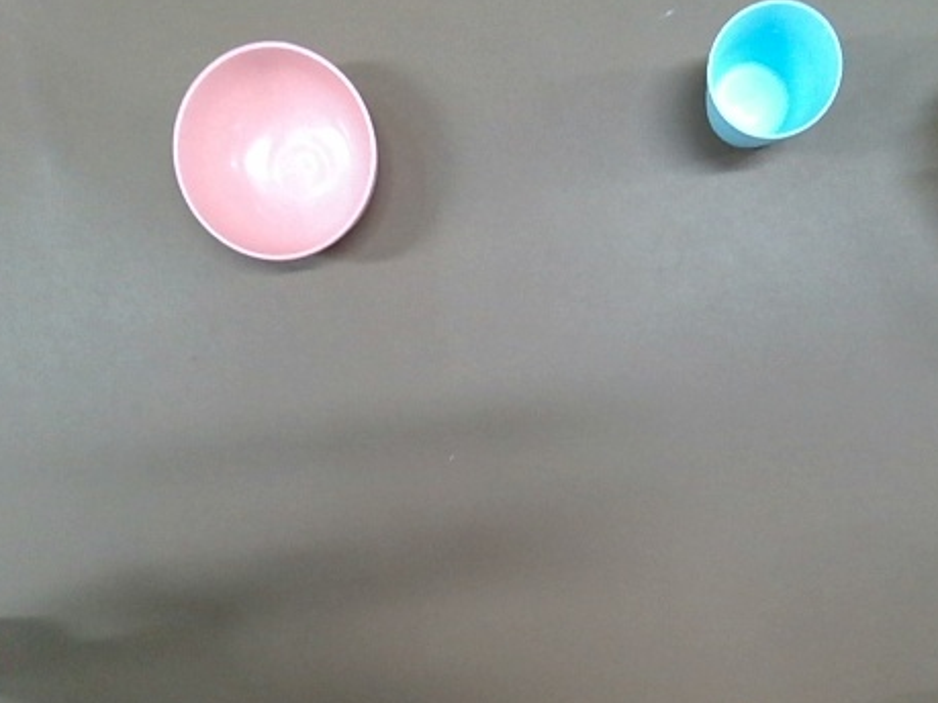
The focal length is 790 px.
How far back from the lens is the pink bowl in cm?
54.5
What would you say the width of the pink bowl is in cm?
13.1
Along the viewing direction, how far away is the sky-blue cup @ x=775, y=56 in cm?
50.7
